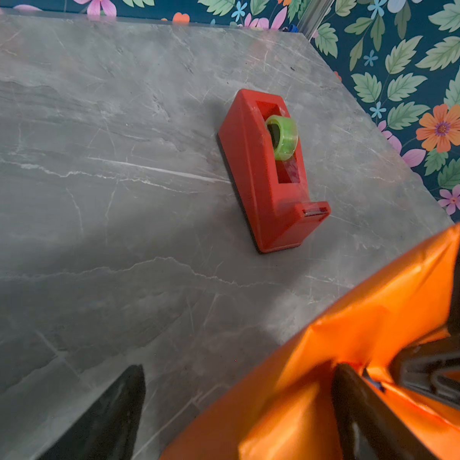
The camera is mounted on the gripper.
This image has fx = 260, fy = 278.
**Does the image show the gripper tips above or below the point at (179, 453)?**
Above.

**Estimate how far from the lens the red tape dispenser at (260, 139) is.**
25.2 centimeters.

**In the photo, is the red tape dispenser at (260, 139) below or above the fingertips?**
Above.

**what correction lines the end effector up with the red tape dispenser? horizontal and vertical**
Right: 1.5 centimeters, up: 4.9 centimeters.

